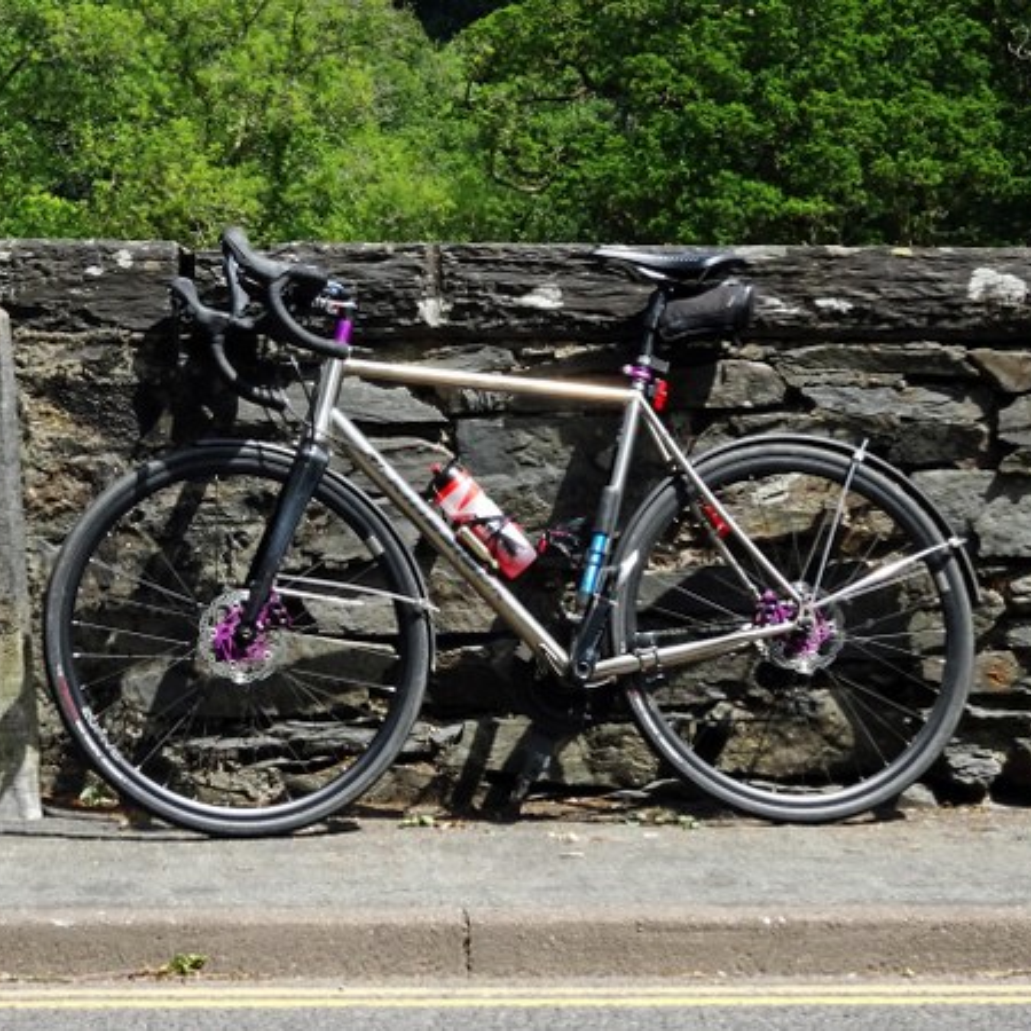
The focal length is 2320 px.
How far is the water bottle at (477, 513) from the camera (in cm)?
621.1
